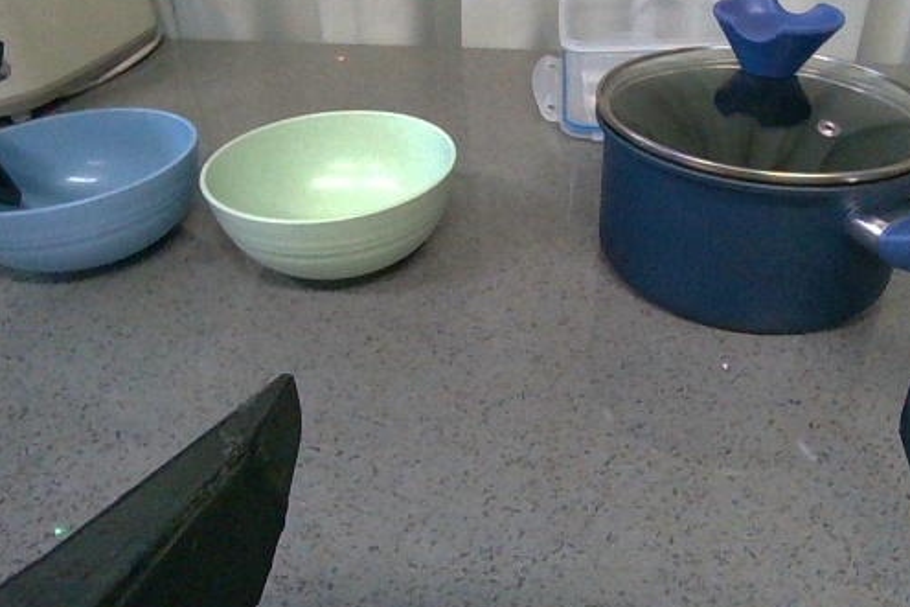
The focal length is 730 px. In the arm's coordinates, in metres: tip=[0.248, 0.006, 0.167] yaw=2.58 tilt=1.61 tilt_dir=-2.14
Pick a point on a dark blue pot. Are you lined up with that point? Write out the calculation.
Dark blue pot: at (765, 223)
Where the gripper would land, going straight down: below the image
Gap right in the image ≈ 0.093 m
Gap up in the image ≈ 0.201 m
Image right, in the arm's axes = (cos(yaw), sin(yaw)) = (cos(2.58), sin(2.58)) = (-0.846, 0.533)
Image up, in the arm's axes = (-sin(yaw), cos(yaw)) = (-0.533, -0.846)
Move = gap right * image right + gap up * image up = 0.093 * (-0.846, 0.533) + 0.201 * (-0.533, -0.846) = (-0.186, -0.120) m
New position = tip + move = (0.248, 0.006) + (-0.186, -0.120) = (0.062, -0.114) m
Distance to move = sqrt((-0.186)^2 + (-0.120)^2) = 0.221 m
Lined up (within 0.02 m)? 0.221 >= 0.02, so no
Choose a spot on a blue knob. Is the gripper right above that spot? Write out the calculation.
Blue knob: at (778, 30)
Where the gripper would land, going straight down: below the image
Gap right in the image ≈ 0.109 m
Gap up in the image ≈ 0.264 m
Image right, in the arm's axes = (cos(yaw), sin(yaw)) = (cos(2.58), sin(2.58)) = (-0.846, 0.533)
Image up, in the arm's axes = (-sin(yaw), cos(yaw)) = (-0.533, -0.846)
Move = gap right * image right + gap up * image up = 0.109 * (-0.846, 0.533) + 0.264 * (-0.533, -0.846) = (-0.233, -0.165) m
New position = tip + move = (0.248, 0.006) + (-0.233, -0.165) = (0.015, -0.159) m
Distance to move = sqrt((-0.233)^2 + (-0.165)^2) = 0.286 m
Lined up (within 0.02 m)? 0.286 >= 0.02, so no
